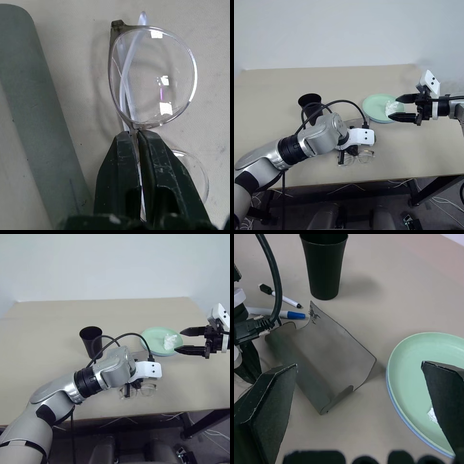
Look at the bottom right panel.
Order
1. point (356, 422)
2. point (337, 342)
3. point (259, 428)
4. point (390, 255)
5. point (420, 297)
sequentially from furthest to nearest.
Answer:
point (390, 255) → point (420, 297) → point (337, 342) → point (356, 422) → point (259, 428)

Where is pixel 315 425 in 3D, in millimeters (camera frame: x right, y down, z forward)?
(-42, 94, 229)

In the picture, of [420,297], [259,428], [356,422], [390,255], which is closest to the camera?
[259,428]

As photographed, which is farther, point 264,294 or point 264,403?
point 264,294

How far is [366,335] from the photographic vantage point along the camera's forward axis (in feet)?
1.089

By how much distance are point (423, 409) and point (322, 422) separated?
0.133m

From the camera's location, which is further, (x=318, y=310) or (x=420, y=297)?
(x=420, y=297)

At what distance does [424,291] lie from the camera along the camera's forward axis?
1.390 ft

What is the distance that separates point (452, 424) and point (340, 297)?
1.115 ft

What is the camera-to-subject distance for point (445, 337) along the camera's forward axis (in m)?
0.309

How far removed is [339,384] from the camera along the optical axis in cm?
26.7

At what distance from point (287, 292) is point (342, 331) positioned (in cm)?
16.6

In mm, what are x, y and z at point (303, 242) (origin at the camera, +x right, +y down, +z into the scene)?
(-72, -169, 294)

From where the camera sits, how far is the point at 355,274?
43.9cm

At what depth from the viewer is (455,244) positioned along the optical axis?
0.575 m

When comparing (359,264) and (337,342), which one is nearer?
(337,342)

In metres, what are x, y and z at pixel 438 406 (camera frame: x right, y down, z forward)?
(0.041, 0.027, 0.089)

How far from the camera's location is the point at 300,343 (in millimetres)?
302

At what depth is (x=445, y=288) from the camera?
1.436 ft

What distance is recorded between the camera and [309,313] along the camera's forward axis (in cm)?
34.8

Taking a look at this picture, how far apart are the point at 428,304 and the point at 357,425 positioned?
0.963ft

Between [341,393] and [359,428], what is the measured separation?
0.158 ft

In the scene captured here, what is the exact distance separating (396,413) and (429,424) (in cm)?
4.2
